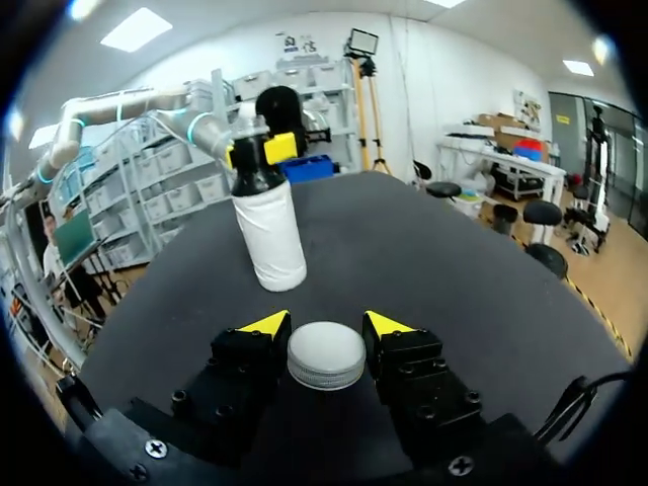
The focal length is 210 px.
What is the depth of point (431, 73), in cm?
181.8
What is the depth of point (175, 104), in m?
0.426
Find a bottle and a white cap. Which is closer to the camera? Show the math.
Bottle: at (261, 196), depth ≈ 18.9 cm
White cap: at (327, 351), depth ≈ 10.3 cm
Compare the depths: 10.3 < 18.9
Answer: white cap
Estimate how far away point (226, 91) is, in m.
1.551
